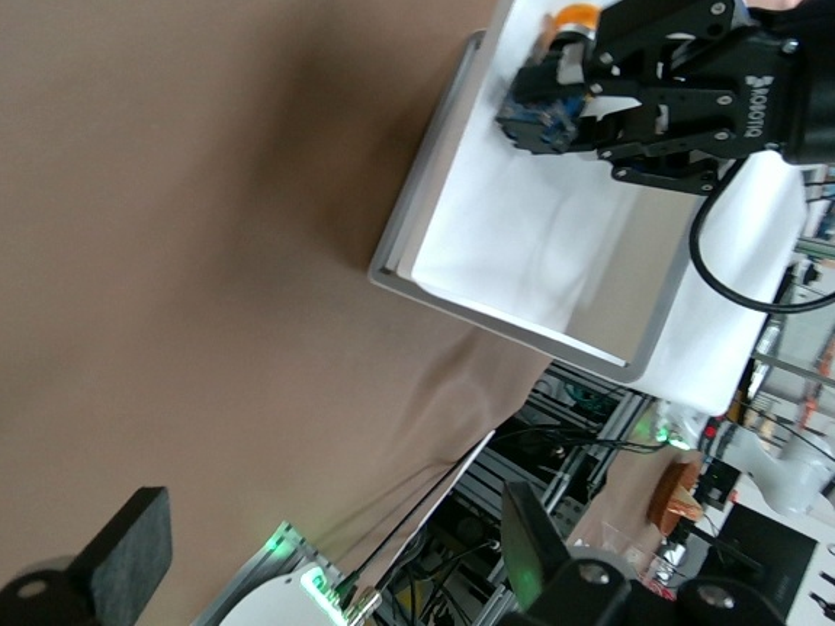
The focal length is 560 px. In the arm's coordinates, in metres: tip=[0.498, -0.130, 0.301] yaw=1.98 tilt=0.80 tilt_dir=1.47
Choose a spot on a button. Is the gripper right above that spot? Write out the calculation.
Button: at (569, 19)
Where the gripper would land: (48, 234)
Gap right in the image ~ 0.252 m
Gap up in the image ~ 0.124 m
Image right, in the arm's axes = (cos(yaw), sin(yaw)) = (cos(1.98), sin(1.98)) = (-0.398, 0.917)
Image up, in the arm's axes = (-sin(yaw), cos(yaw)) = (-0.917, -0.398)
Move = gap right * image right + gap up * image up = 0.252 * (-0.398, 0.917) + 0.124 * (-0.917, -0.398) = (-0.214, 0.182) m
Target = tip + move = (0.498, -0.130) + (-0.214, 0.182) = (0.284, 0.052) m
Distance to move = sqrt((-0.214)**2 + 0.182**2) = 0.281 m
Lined up (within 0.02 m)? 0.281 >= 0.02, so no
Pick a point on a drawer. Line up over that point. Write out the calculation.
Drawer: at (516, 250)
Where the gripper would land: (48, 234)
Gap right in the image ~ 0.232 m
Gap up in the image ~ -0.016 m
Image right, in the arm's axes = (cos(yaw), sin(yaw)) = (cos(1.98), sin(1.98)) = (-0.398, 0.917)
Image up, in the arm's axes = (-sin(yaw), cos(yaw)) = (-0.917, -0.398)
Move = gap right * image right + gap up * image up = 0.232 * (-0.398, 0.917) + (-0.016) * (-0.917, -0.398) = (-0.078, 0.219) m
Target = tip + move = (0.498, -0.130) + (-0.078, 0.219) = (0.420, 0.089) m
Distance to move = sqrt((-0.078)**2 + 0.219**2) = 0.232 m
Lined up already (within 0.02 m)? 0.232 >= 0.02, so no
